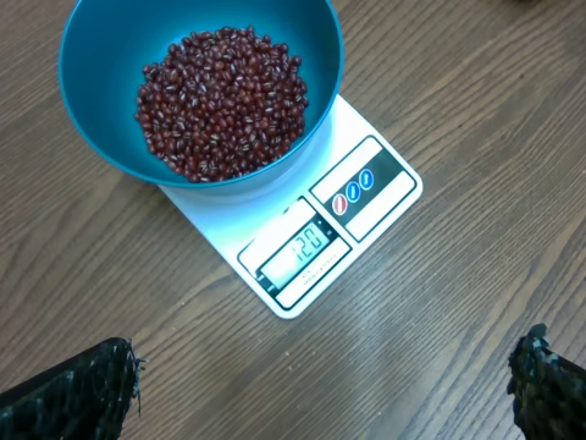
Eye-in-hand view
Q1. The spot at <570, 116> and the blue bowl at pixel <94, 75>: which of them is farther from the lens?
A1. the spot at <570, 116>

Q2. Can you measure the white scale at pixel <330, 214> to the blue bowl at pixel <94, 75>? A rough figure will do.
A2. 18 cm

Q3. the depth at the white scale at pixel <330, 214>? A rough figure will do.
A3. 30 cm

Q4. Compare the depth of the spot at <169, 214> and the beans at pixel <222, 105>; which is closer to the camera?
A4. the beans at pixel <222, 105>

Q5. Give the depth of the spot at <430, 203> relative to the camera. A rough figure will do.
A5. 32 cm

